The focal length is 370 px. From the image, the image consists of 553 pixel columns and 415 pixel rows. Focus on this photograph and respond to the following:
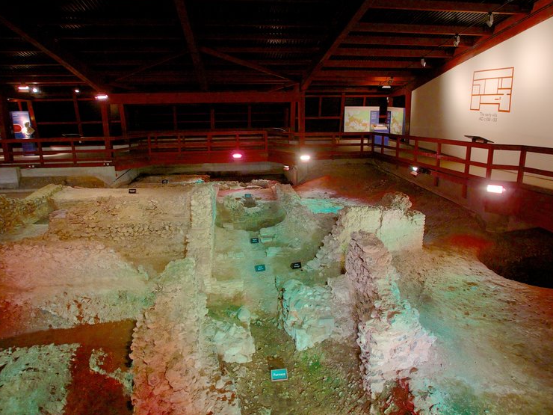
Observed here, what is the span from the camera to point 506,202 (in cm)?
905

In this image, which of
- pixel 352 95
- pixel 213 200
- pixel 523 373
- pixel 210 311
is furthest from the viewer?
pixel 352 95

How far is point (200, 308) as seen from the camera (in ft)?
22.2

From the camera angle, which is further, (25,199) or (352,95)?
(352,95)

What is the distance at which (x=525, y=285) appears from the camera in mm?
7537

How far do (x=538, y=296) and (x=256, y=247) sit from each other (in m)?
6.57

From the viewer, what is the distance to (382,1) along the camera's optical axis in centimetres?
993

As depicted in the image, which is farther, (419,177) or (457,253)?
(419,177)

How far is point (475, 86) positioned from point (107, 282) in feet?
42.8

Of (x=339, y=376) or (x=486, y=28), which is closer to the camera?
(x=339, y=376)

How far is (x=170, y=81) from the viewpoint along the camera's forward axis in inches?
642

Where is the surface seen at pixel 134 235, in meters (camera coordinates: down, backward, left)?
(0.73, -9.69, 3.63)

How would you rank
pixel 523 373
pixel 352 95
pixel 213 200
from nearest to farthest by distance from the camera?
pixel 523 373
pixel 213 200
pixel 352 95

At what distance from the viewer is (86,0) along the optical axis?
10341 millimetres

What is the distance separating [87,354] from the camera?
7.27m

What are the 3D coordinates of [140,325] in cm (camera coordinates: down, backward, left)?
(187, -596, 215)

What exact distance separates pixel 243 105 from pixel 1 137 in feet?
38.0

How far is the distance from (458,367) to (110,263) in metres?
7.34

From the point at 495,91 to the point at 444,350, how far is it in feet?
31.3

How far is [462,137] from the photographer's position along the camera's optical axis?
13.7 metres

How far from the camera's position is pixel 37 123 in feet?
65.9

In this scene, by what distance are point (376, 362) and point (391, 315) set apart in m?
0.75

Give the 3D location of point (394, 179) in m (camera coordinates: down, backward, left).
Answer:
(-1.06, -14.20, -4.58)
